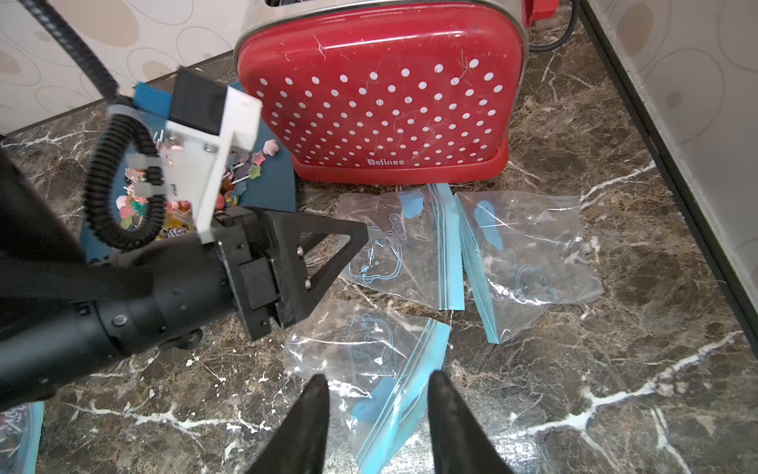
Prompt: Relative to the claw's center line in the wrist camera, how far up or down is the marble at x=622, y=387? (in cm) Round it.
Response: Down 15 centimetres.

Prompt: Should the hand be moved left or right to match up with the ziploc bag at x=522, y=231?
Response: Right.

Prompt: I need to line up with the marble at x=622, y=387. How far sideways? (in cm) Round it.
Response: Right 24 centimetres.

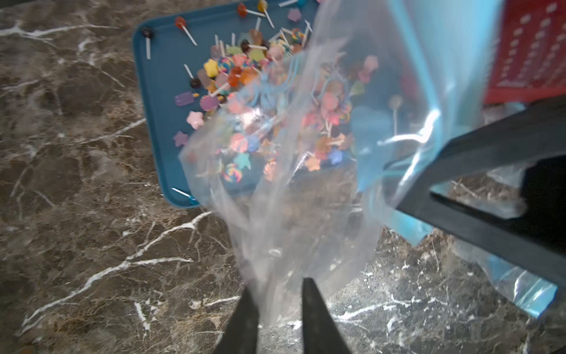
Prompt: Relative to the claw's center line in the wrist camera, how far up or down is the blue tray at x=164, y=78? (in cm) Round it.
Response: Up 8 centimetres.

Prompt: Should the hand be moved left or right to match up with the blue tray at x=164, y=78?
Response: Left.

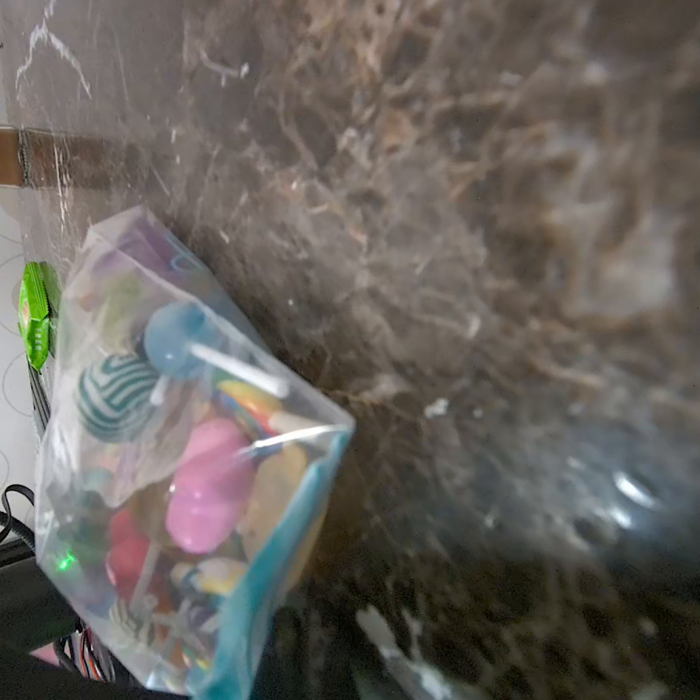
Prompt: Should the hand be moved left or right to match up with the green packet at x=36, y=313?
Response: Left.

